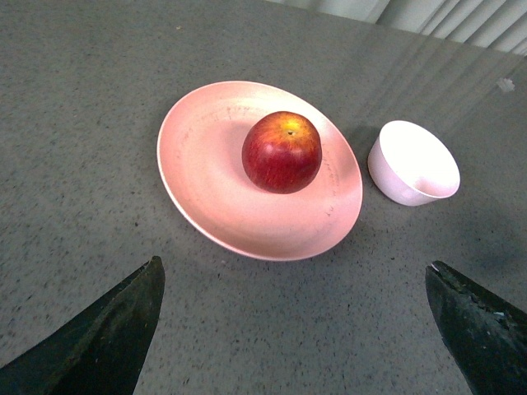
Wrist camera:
How far is the bowl seen at 412,166 from the end effector fingertips? Round it.
Answer:
40cm
Horizontal alignment with the plate seen at 255,222 requires moving which way, left or right?
Answer:
left
Euclidean distance, fingertips → the apple seen at 282,147? Round it.
Answer:
21cm
What's the remaining forward stroke to the plate seen at 255,222? Round it.
Answer:
19cm
